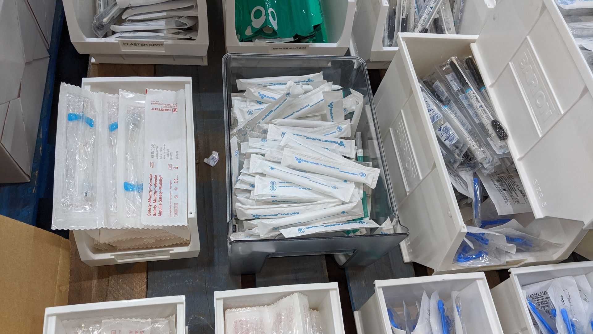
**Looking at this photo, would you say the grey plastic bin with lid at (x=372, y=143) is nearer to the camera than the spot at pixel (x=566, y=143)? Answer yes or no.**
No

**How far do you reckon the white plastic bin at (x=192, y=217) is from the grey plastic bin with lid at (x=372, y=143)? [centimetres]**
About 24.7 cm.

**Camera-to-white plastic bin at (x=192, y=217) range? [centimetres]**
75.0 cm.

